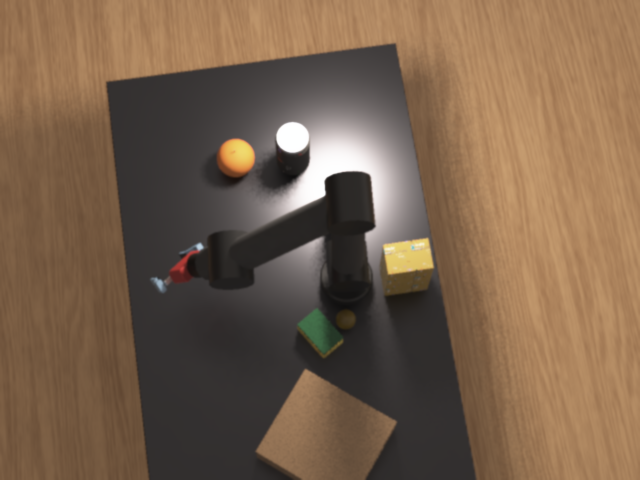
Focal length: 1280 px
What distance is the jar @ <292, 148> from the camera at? 9.1 feet
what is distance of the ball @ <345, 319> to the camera 9.1 feet
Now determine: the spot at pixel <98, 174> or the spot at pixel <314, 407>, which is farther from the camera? the spot at pixel <98, 174>
